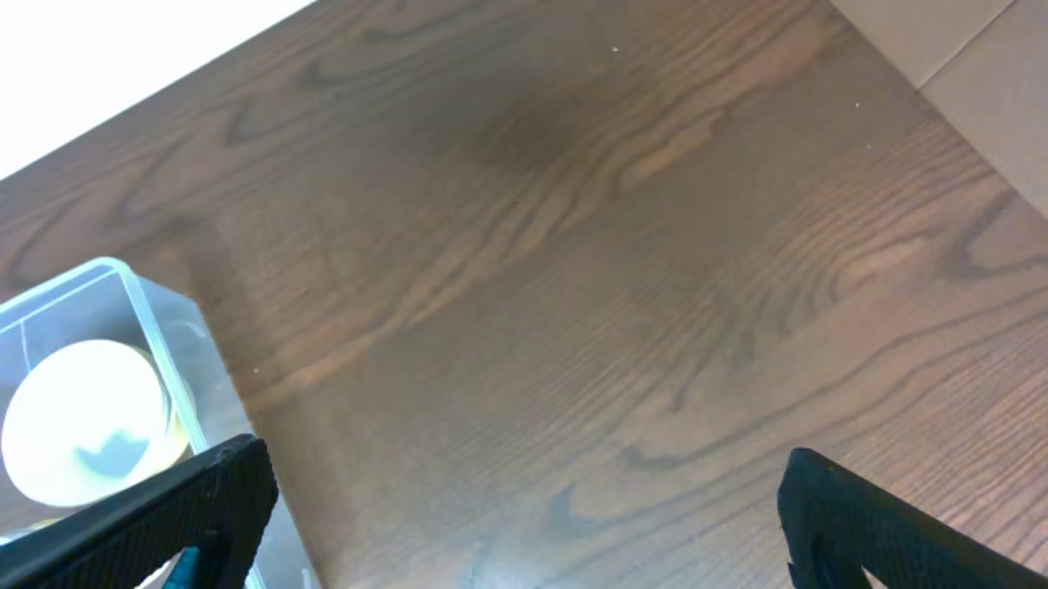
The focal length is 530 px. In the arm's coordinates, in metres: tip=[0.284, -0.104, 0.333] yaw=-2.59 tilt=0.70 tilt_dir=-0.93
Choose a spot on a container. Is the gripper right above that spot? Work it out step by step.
Container: pixel (95, 303)
Going straight down, the gripper lands at: (554, 448)
Gap right in the image ≈ -0.349 m
Gap up in the image ≈ 0.104 m
Image right, in the arm's axes = (cos(yaw), sin(yaw)) = (cos(-2.59), sin(-2.59)) = (-0.852, -0.524)
Image up, in the arm's axes = (-sin(yaw), cos(yaw)) = (0.524, -0.852)
Move = gap right × image right + gap up × image up = -0.349 × (-0.852, -0.524) + 0.104 × (0.524, -0.852) = (0.352, 0.094) m
New position = tip + move = (0.284, -0.104) + (0.352, 0.094) = (0.636, -0.010) m
Distance to move = √(0.352² + 0.094²) = 0.364 m
Lined up (within 0.02 m)? 0.364 ≥ 0.02, so no
